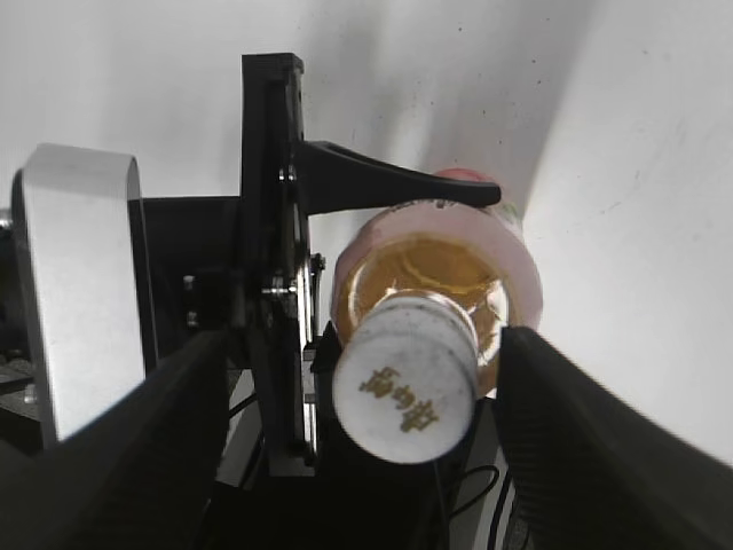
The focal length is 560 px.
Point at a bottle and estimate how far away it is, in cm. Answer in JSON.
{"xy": [431, 280], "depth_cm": 14.2}
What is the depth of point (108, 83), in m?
0.328
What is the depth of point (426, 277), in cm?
14.3
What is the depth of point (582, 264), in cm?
30.1
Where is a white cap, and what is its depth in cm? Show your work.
Position in the image: (406, 384)
Endpoints: (405, 296), (405, 463)
Size in pixels = 463 - 296 = 167 px
Actual size ≈ 3.3 cm
Distance = focal length · actual size / size in pixels = 560 · 3.3 / 167 = 11.1 cm
